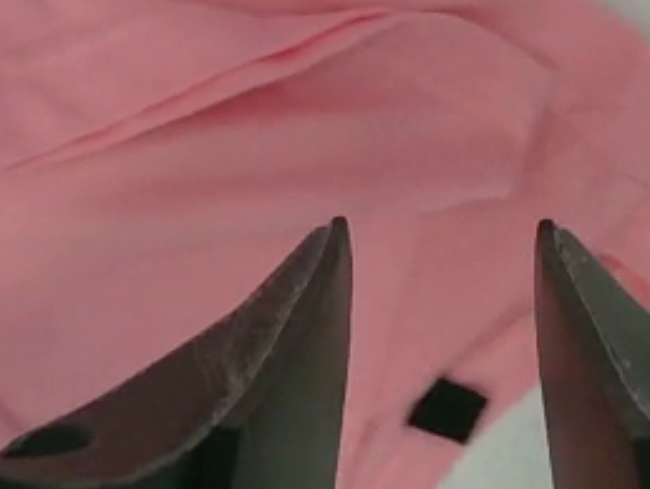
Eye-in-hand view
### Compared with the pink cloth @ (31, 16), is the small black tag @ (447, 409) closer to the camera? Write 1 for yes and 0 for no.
0

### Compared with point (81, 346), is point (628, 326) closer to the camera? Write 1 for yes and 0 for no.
1

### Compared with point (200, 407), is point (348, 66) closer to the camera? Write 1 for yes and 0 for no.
0

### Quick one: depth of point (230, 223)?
approx. 266 mm

